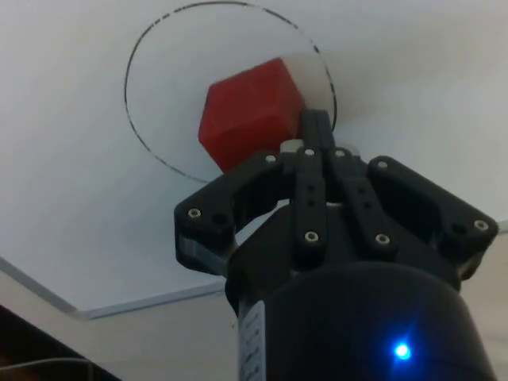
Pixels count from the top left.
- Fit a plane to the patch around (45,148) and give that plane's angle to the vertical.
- 89°.
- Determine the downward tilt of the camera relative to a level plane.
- 41°.
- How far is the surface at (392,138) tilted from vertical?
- 90°.
